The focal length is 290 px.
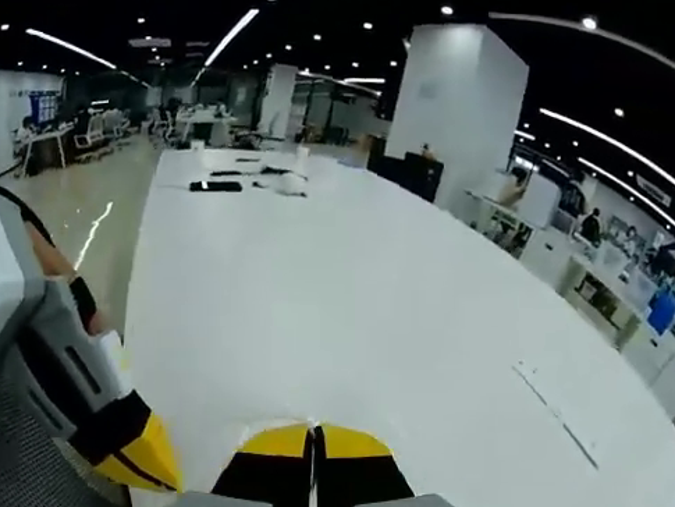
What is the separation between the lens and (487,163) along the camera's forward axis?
2.473 meters

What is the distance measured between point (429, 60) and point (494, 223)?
1.745 meters

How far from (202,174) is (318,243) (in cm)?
60.2

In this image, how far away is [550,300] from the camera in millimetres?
766

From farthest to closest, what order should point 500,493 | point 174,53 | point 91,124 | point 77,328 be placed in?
1. point 174,53
2. point 91,124
3. point 500,493
4. point 77,328

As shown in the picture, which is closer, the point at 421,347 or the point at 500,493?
the point at 500,493

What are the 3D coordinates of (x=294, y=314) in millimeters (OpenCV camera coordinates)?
(-64, 90, 429)

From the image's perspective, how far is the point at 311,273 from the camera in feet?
1.788

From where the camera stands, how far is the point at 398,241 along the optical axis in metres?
0.806

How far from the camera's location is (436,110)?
241.3cm

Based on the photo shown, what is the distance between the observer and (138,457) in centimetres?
9.8

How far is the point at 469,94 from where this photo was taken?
213.5 centimetres

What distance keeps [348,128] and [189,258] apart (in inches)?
202.62

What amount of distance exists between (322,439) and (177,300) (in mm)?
376

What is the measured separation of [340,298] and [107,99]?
555.4 cm

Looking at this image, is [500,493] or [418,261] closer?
[500,493]

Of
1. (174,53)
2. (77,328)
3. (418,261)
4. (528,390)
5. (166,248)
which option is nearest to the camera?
(77,328)

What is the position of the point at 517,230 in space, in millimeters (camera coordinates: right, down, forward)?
(1736, -256, 2457)

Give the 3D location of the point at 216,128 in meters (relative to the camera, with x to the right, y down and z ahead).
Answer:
(-1.982, -2.155, 4.352)

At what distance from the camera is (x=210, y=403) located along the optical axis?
259mm

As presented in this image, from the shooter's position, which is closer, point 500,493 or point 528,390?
point 500,493

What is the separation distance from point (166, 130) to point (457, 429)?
5399mm

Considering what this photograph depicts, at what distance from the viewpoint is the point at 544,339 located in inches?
21.57
